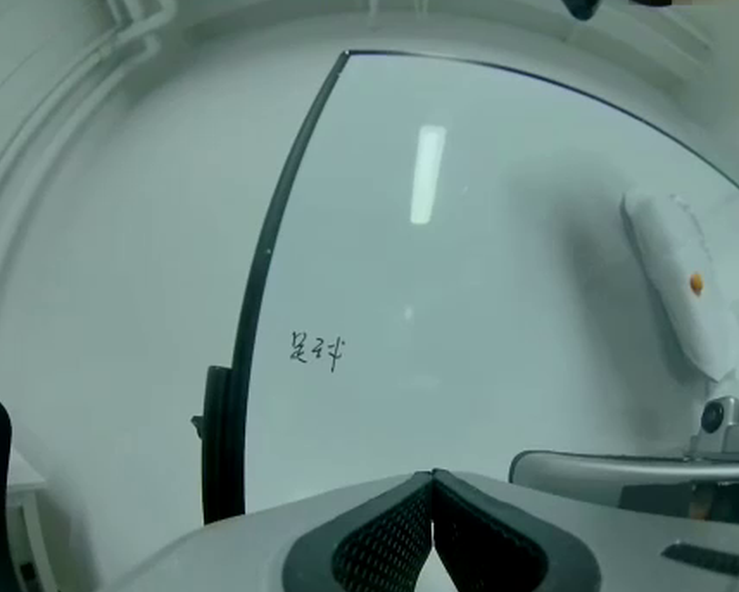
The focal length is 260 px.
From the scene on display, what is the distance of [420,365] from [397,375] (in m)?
0.021

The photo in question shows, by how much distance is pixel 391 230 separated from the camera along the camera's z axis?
257mm

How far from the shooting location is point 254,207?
0.284 metres

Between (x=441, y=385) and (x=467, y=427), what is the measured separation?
42mm

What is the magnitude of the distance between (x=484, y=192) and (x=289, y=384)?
0.910 ft

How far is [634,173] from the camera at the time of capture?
278mm

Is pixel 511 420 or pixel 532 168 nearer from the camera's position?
pixel 511 420

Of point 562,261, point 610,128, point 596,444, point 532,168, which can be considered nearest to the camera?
point 596,444

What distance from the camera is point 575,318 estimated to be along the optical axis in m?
0.208

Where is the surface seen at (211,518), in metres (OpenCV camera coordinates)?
(-0.150, 0.185, 0.168)

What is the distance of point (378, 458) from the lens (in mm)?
184

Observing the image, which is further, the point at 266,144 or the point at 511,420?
the point at 266,144

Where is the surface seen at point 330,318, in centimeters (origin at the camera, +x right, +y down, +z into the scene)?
(-3.4, 1.9, 23.0)

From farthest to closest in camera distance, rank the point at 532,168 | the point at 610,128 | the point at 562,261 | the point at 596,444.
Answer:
the point at 610,128, the point at 532,168, the point at 562,261, the point at 596,444

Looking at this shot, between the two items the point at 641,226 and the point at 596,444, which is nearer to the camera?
the point at 596,444

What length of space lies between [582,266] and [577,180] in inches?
5.46

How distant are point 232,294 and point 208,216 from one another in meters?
0.112

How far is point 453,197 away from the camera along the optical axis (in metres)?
0.267

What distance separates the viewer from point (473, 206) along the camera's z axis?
0.262 meters

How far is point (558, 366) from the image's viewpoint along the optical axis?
0.635 feet

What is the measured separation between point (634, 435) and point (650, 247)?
24.7cm

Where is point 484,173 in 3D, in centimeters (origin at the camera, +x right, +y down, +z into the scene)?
(12.7, -14.8, 27.8)

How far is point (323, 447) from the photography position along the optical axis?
19.2cm
